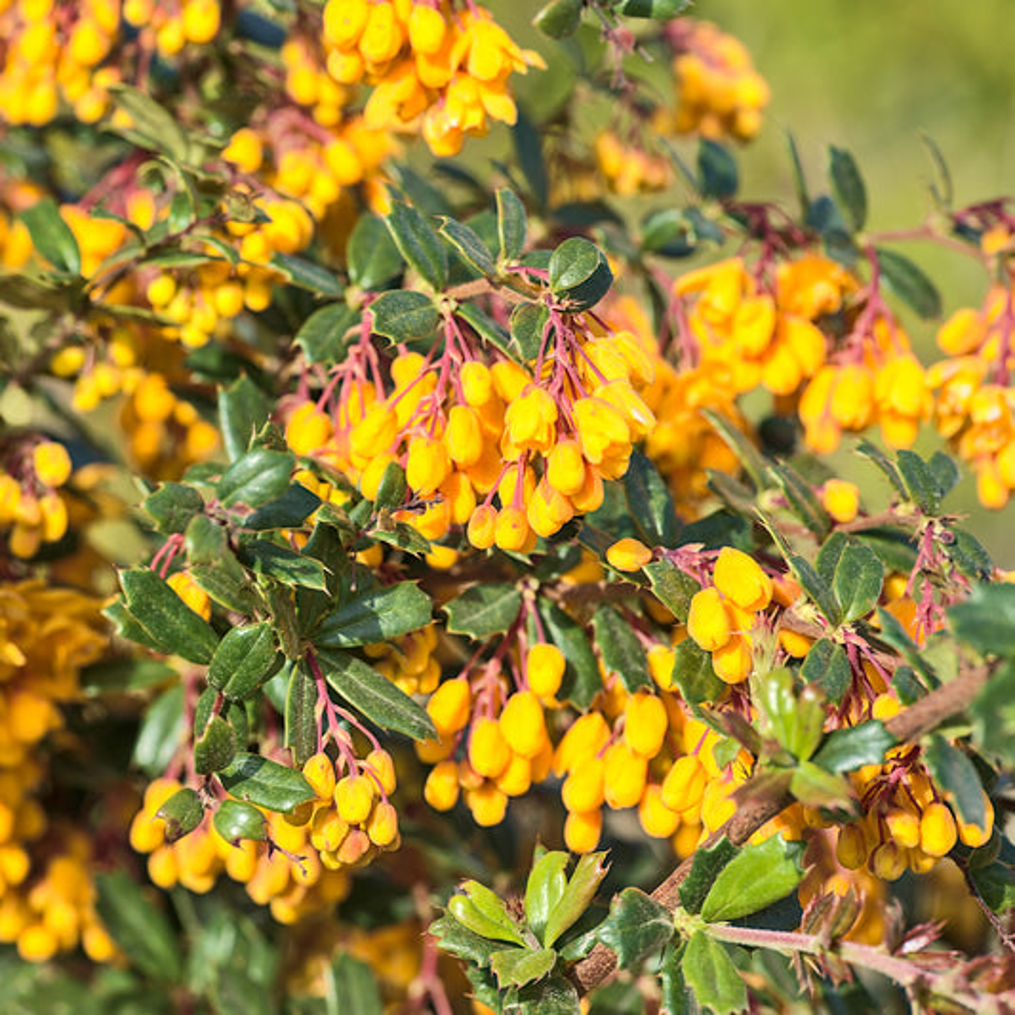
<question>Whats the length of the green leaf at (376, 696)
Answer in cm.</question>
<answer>2.4</answer>
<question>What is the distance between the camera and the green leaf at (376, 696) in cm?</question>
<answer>32.3</answer>
